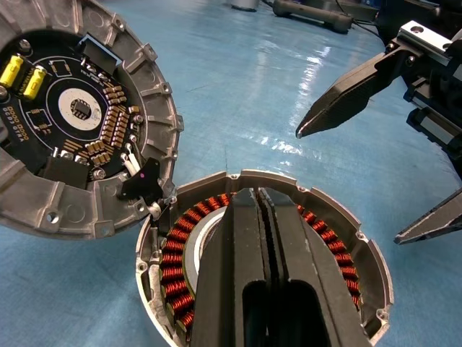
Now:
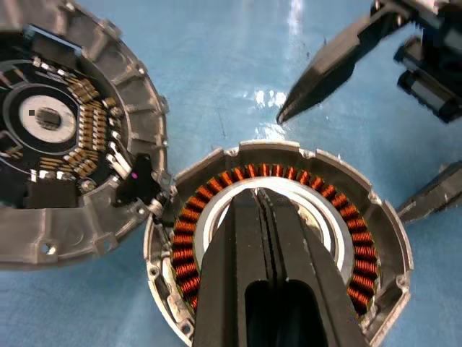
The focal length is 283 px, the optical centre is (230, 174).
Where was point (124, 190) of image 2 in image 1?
[130, 186]
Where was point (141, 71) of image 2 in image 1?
[166, 90]
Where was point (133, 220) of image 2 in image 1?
[133, 216]
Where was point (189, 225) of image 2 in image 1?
[183, 234]
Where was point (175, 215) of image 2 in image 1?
[170, 225]
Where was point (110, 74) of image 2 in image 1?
[140, 86]
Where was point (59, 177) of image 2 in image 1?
[76, 160]
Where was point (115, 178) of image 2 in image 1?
[125, 174]
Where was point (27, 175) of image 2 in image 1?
[50, 150]
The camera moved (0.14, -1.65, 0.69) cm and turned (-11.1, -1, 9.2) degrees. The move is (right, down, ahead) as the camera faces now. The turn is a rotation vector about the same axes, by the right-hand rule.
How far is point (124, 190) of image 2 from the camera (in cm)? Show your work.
Same point in image 1: (130, 186)
Lens distortion: small
Corrected for the turn = (130, 186) rotated by (11.1, 1, -9.2) degrees = (134, 147)
Parallax in y = 147 - 190 = -43 px
Pixels from centre = 147 - 174 = -27 px
Depth = (focal length * move down - pixels from centre * move ahead) / parallax = (283 * (-1.65) - (-27) * 0.69) / (-43) = (-466.95 - (-18.63)) / (-43) = -448.32 / (-43) = 10.4 cm
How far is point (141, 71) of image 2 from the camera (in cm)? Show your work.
Same point in image 1: (166, 90)
Lens distortion: small
Corrected for the turn = (166, 90) rotated by (11.1, 1, -9.2) degrees = (148, 39)
Parallax in y = 39 - 71 = -32 px
Pixels from centre = 39 - 174 = -135 px
Depth = (focal length * move down - pixels from centre * move ahead) / parallax = (283 * (-1.65) - (-135) * 0.69) / (-32) = (-466.95 - (-93.15)) / (-32) = -373.8 / (-32) = 11.7 cm
